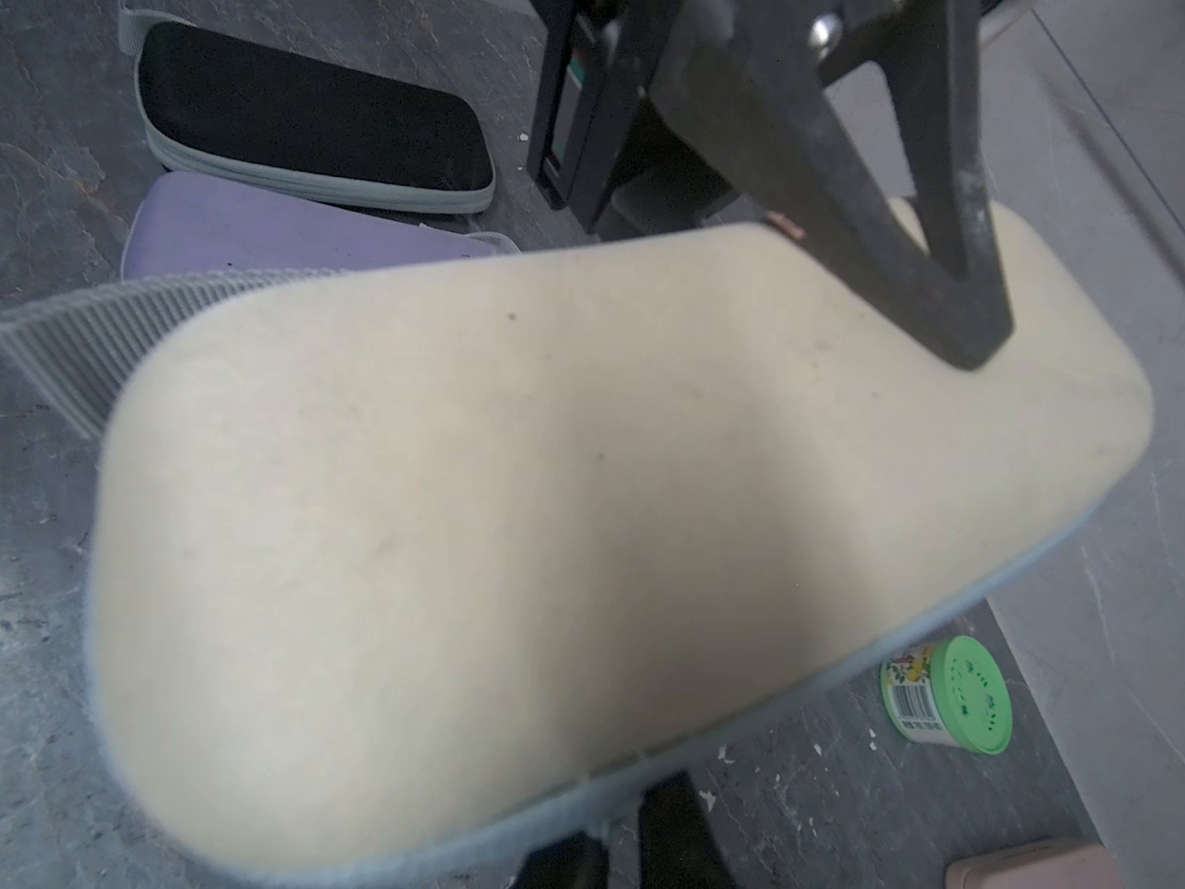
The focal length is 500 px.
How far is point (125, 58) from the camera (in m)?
0.272
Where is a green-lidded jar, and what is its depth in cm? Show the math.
Location: (941, 687)
Edge pixels: (890, 717), (1007, 687)
Span in the image = sqrt((1007 - 890)^2 + (717 - 687)^2) = 121 px
Actual span ≈ 8.2 cm
Depth = focal length * actual span / span in the image = 500 * 8.2 / 121 = 33.9 cm
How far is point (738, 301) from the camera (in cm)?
9.2
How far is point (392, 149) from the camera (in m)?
0.289
